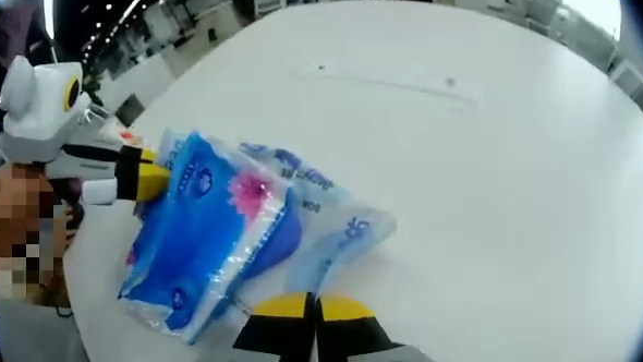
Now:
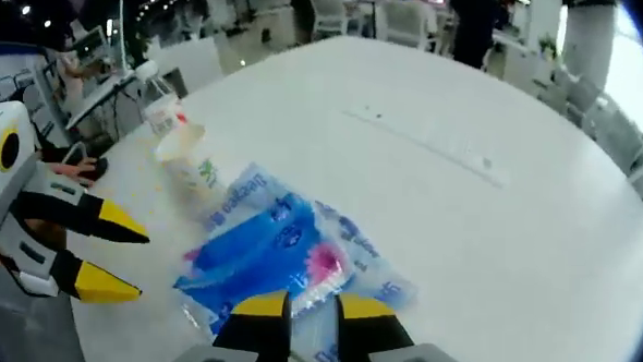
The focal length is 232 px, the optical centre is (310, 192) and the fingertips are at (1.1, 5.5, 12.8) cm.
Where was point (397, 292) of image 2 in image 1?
[367, 229]
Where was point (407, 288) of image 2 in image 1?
[379, 220]
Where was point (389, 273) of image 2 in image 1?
[352, 205]
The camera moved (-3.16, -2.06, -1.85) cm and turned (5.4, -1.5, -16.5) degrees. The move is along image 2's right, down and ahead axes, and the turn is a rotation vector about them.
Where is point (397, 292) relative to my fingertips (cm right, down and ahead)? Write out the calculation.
Match in image 1: (367, 229)
Lens distortion: too large to triangulate
Estimated depth ≈ 17.0 cm
Right of the camera ≈ 7.2 cm
Down from the camera ≈ 8.3 cm
From the fingertips = (right, down, depth) - fingertips = (7.2, 8.3, 17.0) - (1.1, 5.5, 12.8) = (6.1, 2.8, 4.2) cm
Between the fingers? no
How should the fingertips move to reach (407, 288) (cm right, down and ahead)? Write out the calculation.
Match in image 1: (379, 220)
Lens distortion: too large to triangulate
Estimated depth ≈ 17.3 cm
Right of the camera ≈ 8.2 cm
Down from the camera ≈ 8.2 cm
From the fingertips = (right, down, depth) - fingertips = (8.2, 8.2, 17.3) - (1.1, 5.5, 12.8) = (7.1, 2.7, 4.5) cm
Between the fingers? no
